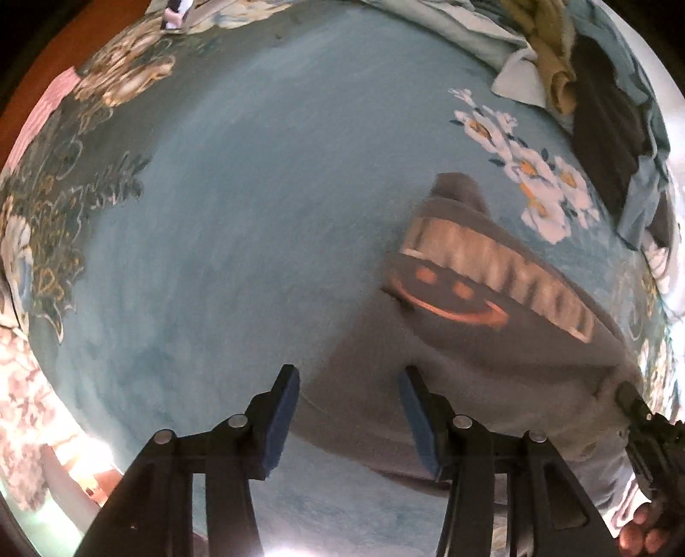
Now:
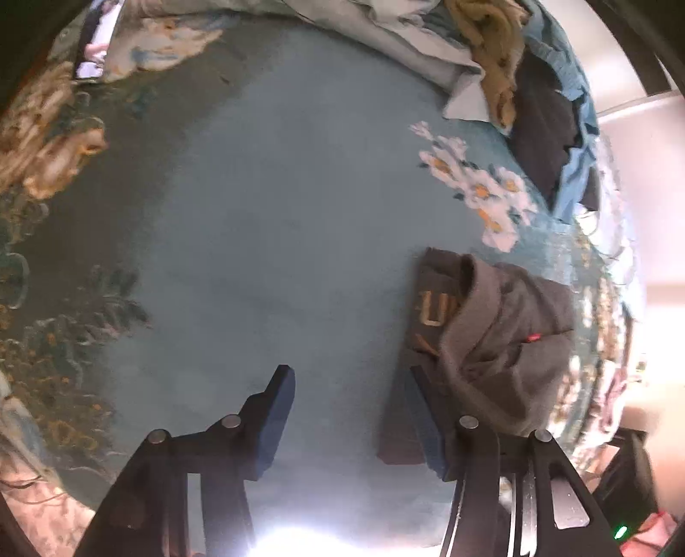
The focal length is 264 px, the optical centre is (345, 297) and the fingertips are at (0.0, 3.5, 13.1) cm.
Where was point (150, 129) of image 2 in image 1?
[206, 64]
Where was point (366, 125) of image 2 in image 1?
[400, 81]
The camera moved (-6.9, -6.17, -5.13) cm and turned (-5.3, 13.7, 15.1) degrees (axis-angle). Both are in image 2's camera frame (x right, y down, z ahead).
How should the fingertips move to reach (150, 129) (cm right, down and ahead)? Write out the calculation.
Match in image 1: (206, 64)
Lens distortion: too large to triangulate
Depth ≈ 14.9 cm
Right of the camera ≈ -17.3 cm
Down from the camera ≈ -15.0 cm
Offset = (right, down, depth) - fingertips = (-17.3, -15.0, 14.9) - (0.0, 3.5, 13.1) = (-17.3, -18.5, 1.8) cm
Between the fingers? no
